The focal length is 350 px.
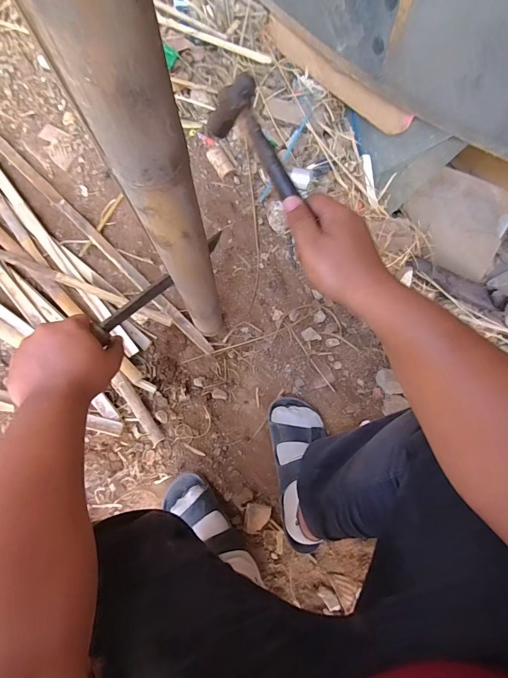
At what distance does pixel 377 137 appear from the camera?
71.7 cm

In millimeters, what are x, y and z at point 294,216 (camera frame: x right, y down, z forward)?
(39, -117, 337)

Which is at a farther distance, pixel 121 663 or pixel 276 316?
pixel 276 316

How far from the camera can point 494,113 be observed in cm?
53.2

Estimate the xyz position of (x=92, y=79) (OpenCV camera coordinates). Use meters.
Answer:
(-0.086, -0.138, 0.187)

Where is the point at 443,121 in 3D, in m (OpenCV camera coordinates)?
(0.320, -0.366, 0.595)

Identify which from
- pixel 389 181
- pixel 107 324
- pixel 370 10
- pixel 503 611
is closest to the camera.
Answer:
pixel 503 611

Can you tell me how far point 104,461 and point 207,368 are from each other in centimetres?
26.7

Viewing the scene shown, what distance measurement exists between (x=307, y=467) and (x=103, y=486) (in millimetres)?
394

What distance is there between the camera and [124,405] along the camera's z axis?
70.3 cm

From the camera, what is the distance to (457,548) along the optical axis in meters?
0.321

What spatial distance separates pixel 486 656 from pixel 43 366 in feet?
1.536

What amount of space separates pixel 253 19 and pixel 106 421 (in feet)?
3.140

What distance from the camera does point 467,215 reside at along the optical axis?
0.666 m

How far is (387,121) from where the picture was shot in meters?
0.674

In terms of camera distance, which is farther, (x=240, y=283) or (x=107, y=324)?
(x=240, y=283)

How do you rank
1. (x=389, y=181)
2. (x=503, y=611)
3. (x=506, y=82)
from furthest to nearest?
(x=389, y=181), (x=506, y=82), (x=503, y=611)

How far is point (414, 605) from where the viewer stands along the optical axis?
329mm

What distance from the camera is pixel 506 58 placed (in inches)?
18.92

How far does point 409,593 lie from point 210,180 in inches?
31.64

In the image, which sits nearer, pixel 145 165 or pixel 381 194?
pixel 145 165

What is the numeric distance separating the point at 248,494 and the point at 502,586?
1.441ft

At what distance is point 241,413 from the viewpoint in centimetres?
70.5
